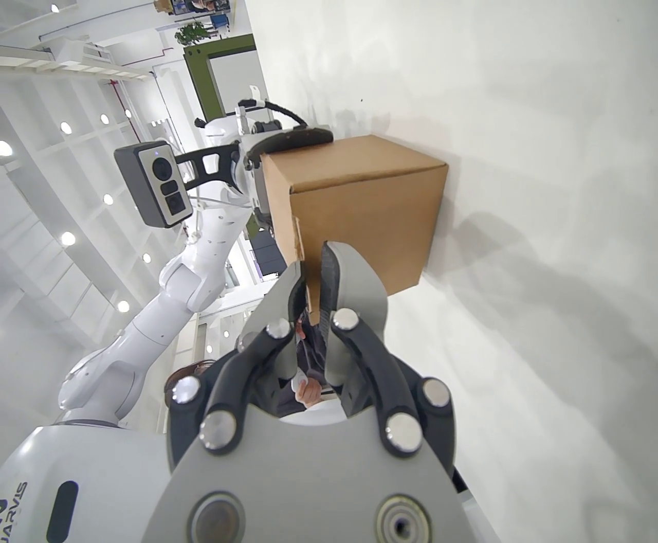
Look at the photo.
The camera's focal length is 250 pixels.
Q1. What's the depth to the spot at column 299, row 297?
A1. The spot at column 299, row 297 sits 10.8 cm from the camera.

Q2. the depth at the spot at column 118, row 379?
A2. In camera coordinates, the spot at column 118, row 379 has a depth of 45.6 cm.

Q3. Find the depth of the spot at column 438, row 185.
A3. The spot at column 438, row 185 lies at roughly 12.2 cm from the camera.

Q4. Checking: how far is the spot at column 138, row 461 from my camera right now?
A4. The depth of the spot at column 138, row 461 is 31.7 cm.

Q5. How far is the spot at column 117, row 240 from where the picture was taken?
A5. The estimated depth of the spot at column 117, row 240 from the camera is 493.5 cm.

